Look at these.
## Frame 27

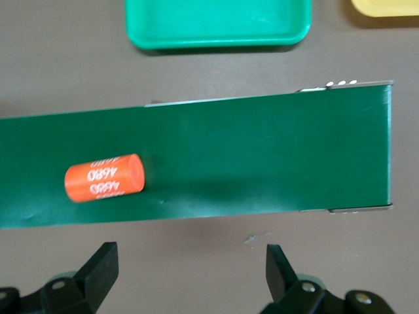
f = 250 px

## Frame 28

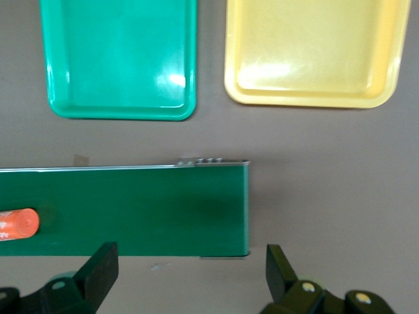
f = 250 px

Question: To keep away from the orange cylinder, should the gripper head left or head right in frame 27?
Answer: Right

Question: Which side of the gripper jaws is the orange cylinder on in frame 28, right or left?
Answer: Left

